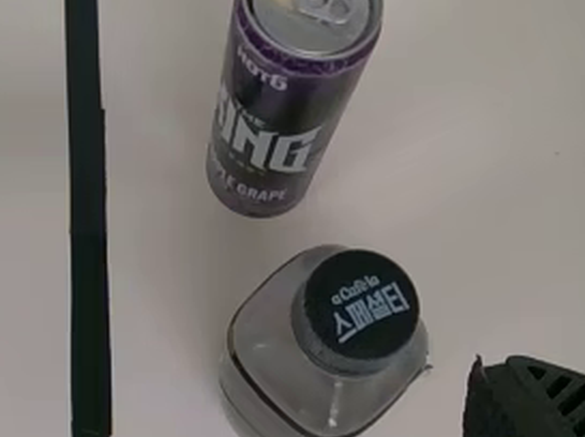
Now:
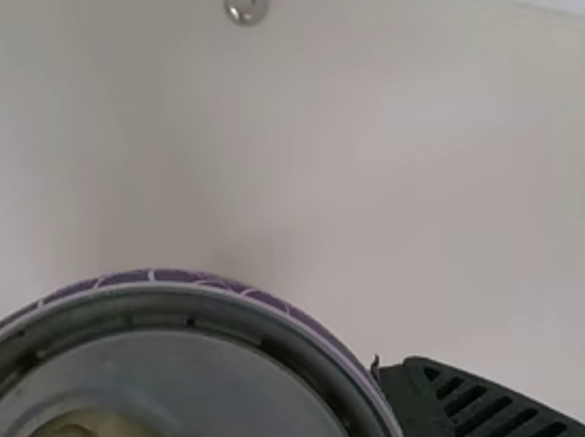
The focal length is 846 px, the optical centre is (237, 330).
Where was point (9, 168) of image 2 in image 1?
[127, 62]
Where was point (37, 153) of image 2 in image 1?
[140, 52]
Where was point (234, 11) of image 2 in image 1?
out of view
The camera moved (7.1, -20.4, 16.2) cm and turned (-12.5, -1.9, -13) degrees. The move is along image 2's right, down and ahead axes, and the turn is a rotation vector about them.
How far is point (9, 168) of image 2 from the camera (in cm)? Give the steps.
Same point in image 1: (127, 62)
Lens distortion: small
Without the rotation = (127, 62) rotated by (12.5, 1.9, 13) degrees = (237, -175)
Disparity in y = -175 - 168 = -343 px
Pixels from centre = -175 - 330 = -505 px
Depth = (focal length * move down - pixels from centre * move ahead) / disparity = (846 * (-20.4) - (-505) * 16.2) / (-343) = (-17258.4 - (-8181)) / (-343) = -9077.4 / (-343) = 26.5 cm
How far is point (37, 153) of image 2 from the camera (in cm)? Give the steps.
Same point in image 1: (140, 52)
Lens distortion: small
Without the rotation = (140, 52) rotated by (12.5, 1.9, 13) degrees = (253, -183)
Disparity in y = -183 - 153 = -336 px
Pixels from centre = -183 - 330 = -513 px
Depth = (focal length * move down - pixels from centre * move ahead) / disparity = (846 * (-20.4) - (-513) * 16.2) / (-336) = (-17258.4 - (-8310.6)) / (-336) = -8947.8 / (-336) = 26.6 cm
